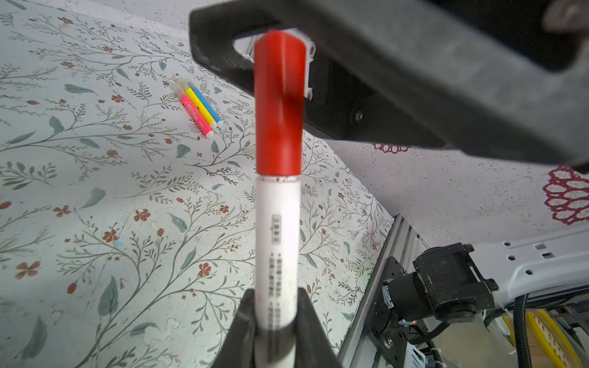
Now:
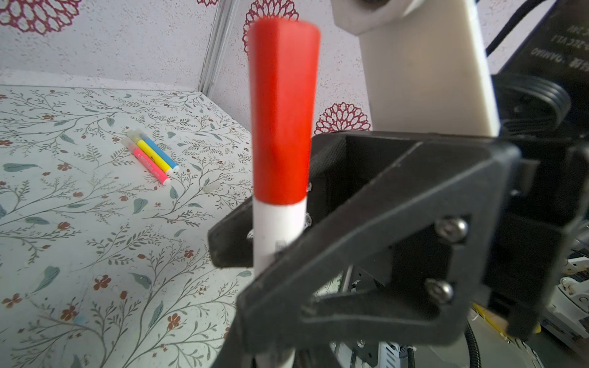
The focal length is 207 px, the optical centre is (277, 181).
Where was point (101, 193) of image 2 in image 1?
[148, 131]
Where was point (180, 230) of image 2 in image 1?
[218, 184]
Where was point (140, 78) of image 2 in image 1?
hidden
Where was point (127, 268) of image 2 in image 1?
[165, 208]
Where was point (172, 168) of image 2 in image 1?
[216, 122]
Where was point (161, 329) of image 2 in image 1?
[192, 274]
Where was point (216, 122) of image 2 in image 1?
hidden
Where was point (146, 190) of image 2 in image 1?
[189, 138]
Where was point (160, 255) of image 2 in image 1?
[197, 204]
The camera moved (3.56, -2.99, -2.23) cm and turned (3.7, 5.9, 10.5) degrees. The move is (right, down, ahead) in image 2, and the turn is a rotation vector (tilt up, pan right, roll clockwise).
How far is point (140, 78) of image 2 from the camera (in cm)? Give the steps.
Same point in image 1: hidden, so can't triangulate
Estimated depth ~ 62.3 cm
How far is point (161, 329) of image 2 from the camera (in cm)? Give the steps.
Same point in image 1: (192, 274)
Lens distortion: small, but non-square pixels can throw off triangulation
Estimated depth ~ 24.4 cm
